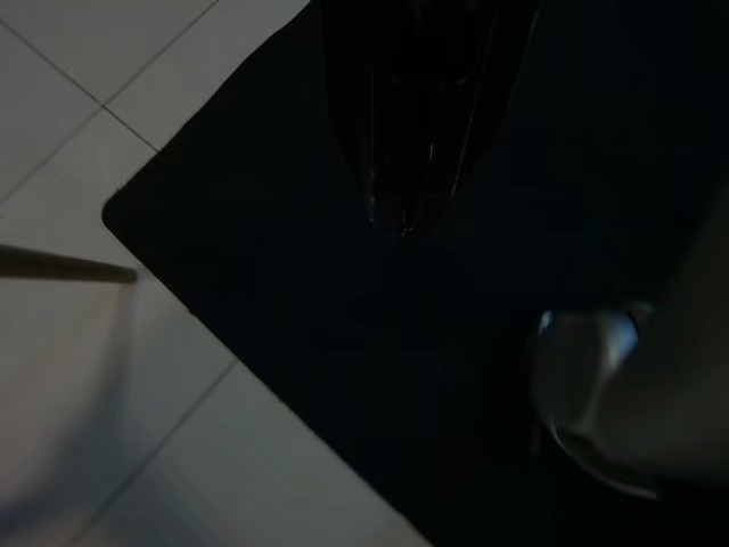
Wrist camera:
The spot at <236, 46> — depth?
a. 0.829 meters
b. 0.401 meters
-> a
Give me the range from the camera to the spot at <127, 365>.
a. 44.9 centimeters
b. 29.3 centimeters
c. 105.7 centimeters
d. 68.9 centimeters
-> d
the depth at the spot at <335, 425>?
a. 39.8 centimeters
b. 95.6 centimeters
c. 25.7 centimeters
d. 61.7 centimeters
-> d
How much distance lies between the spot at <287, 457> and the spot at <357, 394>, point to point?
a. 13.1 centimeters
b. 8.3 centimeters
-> a
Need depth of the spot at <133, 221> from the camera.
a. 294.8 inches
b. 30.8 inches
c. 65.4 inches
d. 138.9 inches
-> b
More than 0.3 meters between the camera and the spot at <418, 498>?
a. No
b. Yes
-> b
